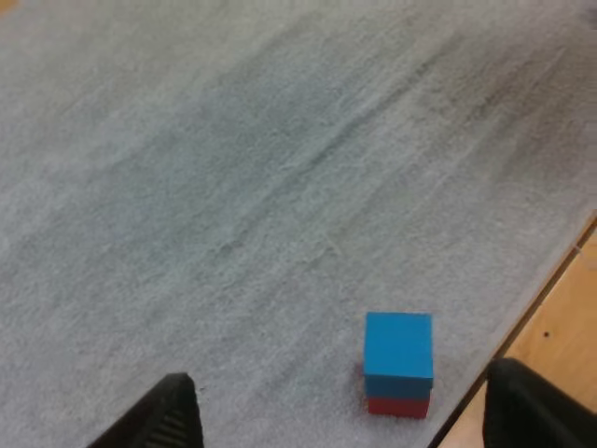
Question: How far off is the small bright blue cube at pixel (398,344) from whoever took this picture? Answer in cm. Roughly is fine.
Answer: 33 centimeters.

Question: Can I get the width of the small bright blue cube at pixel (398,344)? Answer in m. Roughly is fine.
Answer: 0.04 meters.

